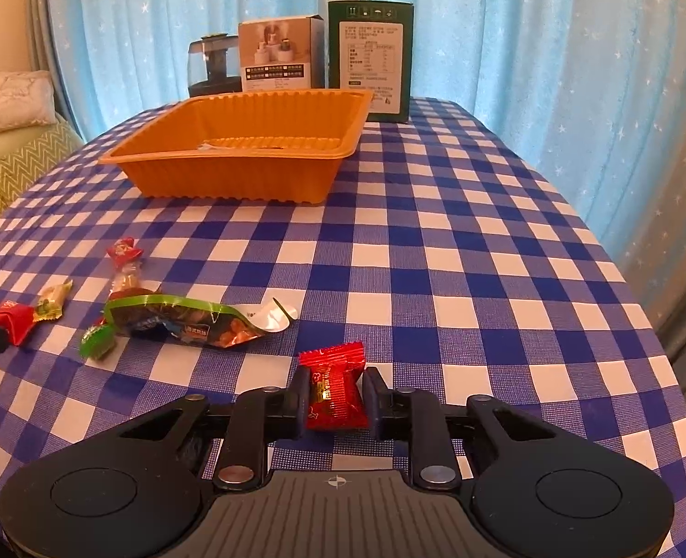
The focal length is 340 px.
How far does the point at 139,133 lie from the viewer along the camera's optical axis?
0.34 meters

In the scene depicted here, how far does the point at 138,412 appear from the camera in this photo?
0.16 meters

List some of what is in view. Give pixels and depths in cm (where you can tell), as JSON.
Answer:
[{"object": "white box", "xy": [277, 50], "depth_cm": 51.0}, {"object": "green-edged bag", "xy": [179, 321], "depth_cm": 18.1}, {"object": "orange tray", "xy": [121, 156]}, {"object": "red wrapped candy", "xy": [336, 389], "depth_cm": 13.1}, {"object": "green candy", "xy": [98, 340], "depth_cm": 17.2}, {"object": "dark green box", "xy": [368, 55], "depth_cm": 44.6}]

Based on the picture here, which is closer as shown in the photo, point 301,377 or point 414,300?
point 301,377

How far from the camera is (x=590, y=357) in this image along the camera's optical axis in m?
0.18

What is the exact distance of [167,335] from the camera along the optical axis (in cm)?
20.0

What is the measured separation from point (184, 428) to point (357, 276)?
0.18 metres

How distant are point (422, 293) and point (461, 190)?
0.568ft

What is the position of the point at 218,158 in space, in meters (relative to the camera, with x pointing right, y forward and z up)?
(-0.110, 0.280, 0.108)

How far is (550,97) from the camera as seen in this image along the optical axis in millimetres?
639

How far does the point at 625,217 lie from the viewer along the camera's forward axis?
0.76 metres

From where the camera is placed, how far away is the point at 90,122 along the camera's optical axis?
1101 mm

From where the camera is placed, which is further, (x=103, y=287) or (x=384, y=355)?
(x=103, y=287)

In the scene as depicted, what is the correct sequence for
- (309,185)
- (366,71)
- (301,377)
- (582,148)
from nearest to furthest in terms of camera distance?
(301,377) < (309,185) < (366,71) < (582,148)

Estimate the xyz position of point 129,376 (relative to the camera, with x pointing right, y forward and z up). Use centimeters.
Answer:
(-13.0, 17.5, -5.8)

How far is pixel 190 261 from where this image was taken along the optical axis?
0.26 meters

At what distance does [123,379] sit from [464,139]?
0.51 meters
